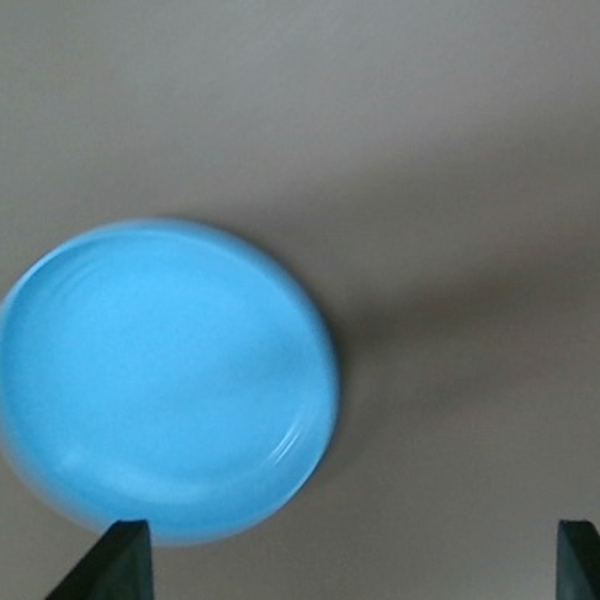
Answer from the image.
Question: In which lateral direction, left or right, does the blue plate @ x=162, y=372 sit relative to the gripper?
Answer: Left.

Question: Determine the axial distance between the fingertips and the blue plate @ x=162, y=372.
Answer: Roughly 24.6 cm ahead of the tips.

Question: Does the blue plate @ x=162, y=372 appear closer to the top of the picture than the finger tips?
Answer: Yes.

